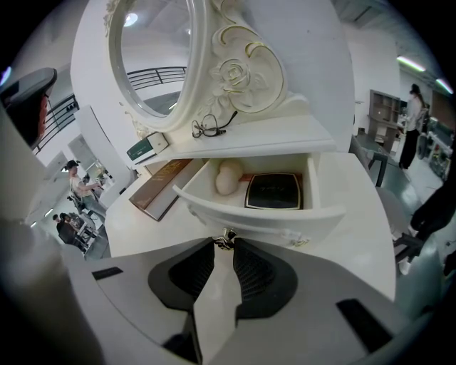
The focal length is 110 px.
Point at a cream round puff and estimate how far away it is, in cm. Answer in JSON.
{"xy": [229, 178], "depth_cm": 19.1}
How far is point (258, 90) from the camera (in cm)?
15.7
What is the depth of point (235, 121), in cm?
22.8
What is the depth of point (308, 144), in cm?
8.2
